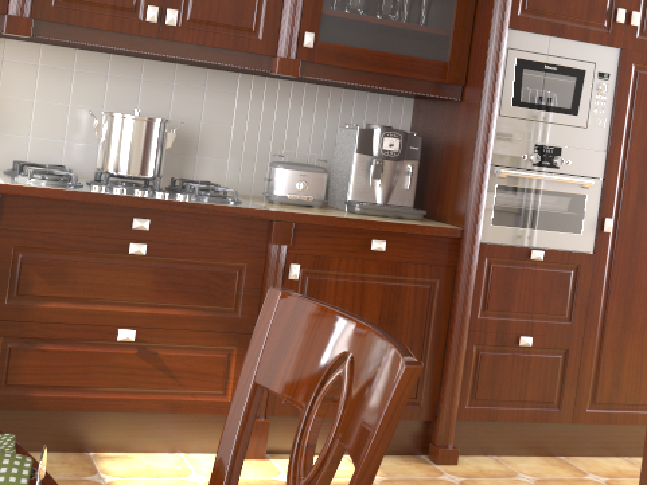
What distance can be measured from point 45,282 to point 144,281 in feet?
0.97

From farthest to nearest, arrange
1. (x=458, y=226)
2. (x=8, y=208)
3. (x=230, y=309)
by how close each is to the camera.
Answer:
(x=458, y=226), (x=230, y=309), (x=8, y=208)

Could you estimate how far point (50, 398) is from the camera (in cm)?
375

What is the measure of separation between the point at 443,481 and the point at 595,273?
985 mm

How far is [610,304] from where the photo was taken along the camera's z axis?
4.37m

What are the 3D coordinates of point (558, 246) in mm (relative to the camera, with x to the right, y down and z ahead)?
(854, 16, 4270)

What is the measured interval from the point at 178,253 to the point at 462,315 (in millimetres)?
994

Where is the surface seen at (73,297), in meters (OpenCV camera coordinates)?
(-0.75, 0.16, 3.74)

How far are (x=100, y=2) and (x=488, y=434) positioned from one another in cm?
201

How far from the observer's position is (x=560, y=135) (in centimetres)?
422

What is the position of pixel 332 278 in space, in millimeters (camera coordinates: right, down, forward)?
(34, 120, 4002)

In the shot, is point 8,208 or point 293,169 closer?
point 8,208

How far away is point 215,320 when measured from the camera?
389 cm

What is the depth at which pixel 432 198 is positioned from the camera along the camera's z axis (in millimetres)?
4388

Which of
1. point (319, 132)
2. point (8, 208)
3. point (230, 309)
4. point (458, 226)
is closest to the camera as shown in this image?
point (8, 208)

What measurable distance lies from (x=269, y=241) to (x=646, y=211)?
4.80 feet

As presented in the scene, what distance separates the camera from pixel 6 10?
367 cm

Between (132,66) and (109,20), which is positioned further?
(132,66)

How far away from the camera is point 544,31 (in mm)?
4134

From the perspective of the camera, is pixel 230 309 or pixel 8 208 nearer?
pixel 8 208

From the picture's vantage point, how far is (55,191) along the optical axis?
363 cm

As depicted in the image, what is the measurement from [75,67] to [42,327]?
39.1 inches

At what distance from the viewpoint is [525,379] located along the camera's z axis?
14.1 feet
